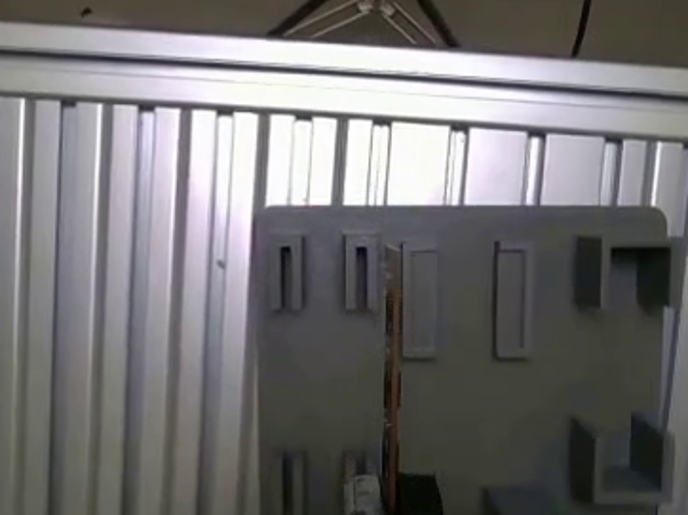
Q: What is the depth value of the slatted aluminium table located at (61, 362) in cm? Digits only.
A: 38.5
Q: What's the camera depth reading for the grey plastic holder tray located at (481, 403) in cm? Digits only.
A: 38.1
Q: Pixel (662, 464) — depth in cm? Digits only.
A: 34.9
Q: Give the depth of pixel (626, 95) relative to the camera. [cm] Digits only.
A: 38.6
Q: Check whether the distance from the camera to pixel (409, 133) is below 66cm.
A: yes
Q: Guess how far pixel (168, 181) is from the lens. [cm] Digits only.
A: 38.2
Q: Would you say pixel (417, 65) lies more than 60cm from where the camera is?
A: no
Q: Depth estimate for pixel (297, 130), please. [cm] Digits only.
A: 38.4
